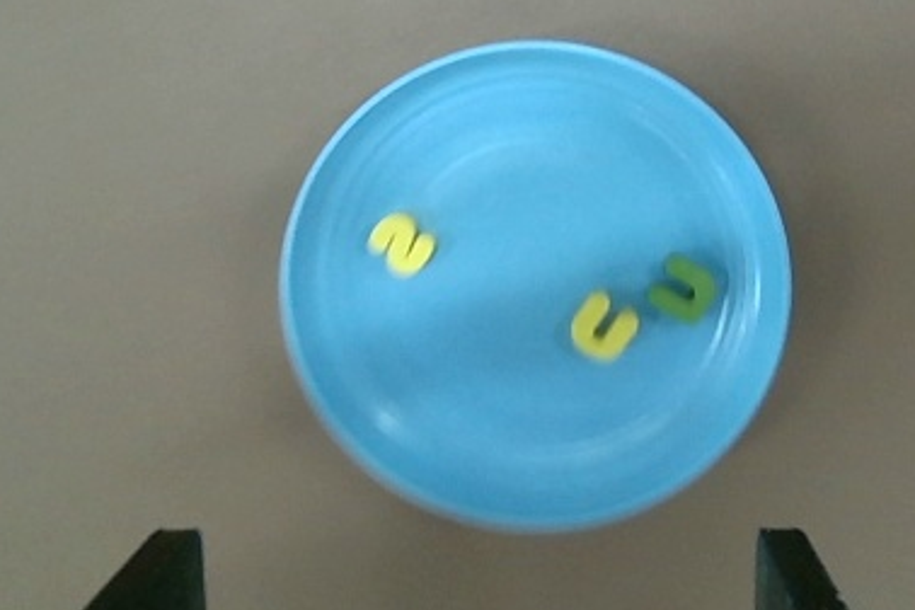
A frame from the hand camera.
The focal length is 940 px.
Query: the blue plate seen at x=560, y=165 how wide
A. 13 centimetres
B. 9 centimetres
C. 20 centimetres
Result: C
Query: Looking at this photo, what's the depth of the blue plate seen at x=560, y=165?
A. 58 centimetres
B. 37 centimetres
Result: B
